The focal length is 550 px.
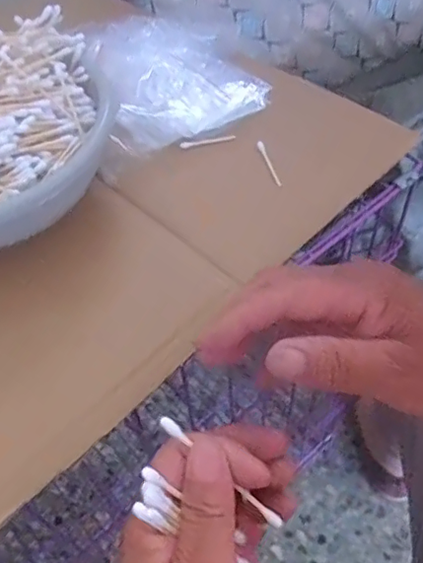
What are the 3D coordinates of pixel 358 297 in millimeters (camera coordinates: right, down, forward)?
(64, 7, 240)

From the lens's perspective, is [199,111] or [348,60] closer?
[199,111]

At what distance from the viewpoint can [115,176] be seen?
408mm

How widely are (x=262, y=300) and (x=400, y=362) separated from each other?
65 mm

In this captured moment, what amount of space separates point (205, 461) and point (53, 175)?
0.191 m

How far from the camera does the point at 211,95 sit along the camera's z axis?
16.73 inches

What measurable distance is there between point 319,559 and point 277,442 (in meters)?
0.633

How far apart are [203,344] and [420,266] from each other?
0.653 meters

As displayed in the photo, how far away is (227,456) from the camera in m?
0.245

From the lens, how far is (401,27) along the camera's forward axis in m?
0.835

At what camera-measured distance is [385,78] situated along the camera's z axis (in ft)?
2.942

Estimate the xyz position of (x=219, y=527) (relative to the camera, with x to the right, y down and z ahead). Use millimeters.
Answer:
(3, 98, 225)

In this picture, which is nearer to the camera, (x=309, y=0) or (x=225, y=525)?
(x=225, y=525)

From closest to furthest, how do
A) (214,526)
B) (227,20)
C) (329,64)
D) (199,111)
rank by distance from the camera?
(214,526), (199,111), (227,20), (329,64)

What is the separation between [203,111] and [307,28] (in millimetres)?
476

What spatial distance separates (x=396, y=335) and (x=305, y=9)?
67.9cm

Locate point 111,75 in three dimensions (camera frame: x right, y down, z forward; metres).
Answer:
(-0.082, -0.169, 0.444)

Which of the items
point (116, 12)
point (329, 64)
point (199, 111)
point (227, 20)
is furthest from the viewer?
point (329, 64)

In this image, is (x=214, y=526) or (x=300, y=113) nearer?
(x=214, y=526)

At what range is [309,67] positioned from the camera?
0.847m

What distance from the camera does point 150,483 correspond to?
23.1 centimetres

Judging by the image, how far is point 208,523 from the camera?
0.736 ft

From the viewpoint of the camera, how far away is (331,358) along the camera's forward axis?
0.783 feet
